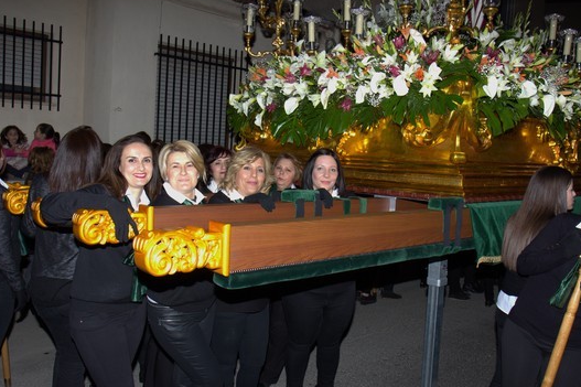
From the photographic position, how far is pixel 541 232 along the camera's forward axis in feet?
9.02

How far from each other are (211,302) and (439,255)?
3.94 feet

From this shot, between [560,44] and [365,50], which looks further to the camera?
[560,44]

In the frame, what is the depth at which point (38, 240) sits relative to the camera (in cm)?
291

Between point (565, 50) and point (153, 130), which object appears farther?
point (153, 130)

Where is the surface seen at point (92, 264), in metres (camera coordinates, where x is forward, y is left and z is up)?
(2.58, 0.94, -0.34)

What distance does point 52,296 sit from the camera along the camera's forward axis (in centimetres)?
286

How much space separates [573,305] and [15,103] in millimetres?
8229

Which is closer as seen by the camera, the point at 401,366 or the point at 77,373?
the point at 77,373

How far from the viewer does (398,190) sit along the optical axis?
3.33 metres

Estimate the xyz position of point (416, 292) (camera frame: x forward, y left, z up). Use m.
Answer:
(7.03, -1.63, -1.28)

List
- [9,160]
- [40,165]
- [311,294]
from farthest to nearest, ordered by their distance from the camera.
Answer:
[9,160] > [40,165] > [311,294]

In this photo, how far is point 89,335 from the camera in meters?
2.51

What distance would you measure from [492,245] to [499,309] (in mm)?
358

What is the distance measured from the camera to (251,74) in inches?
183

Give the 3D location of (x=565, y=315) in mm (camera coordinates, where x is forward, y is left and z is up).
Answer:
(2353, -1187, -529)

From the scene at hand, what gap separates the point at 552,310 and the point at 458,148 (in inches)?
38.9

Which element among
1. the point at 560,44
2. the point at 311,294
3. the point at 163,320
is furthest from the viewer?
the point at 560,44

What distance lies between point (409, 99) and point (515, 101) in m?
0.64

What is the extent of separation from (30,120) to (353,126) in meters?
6.61

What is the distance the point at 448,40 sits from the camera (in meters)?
3.32

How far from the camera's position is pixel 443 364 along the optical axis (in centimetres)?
468

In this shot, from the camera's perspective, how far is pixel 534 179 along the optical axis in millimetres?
2916
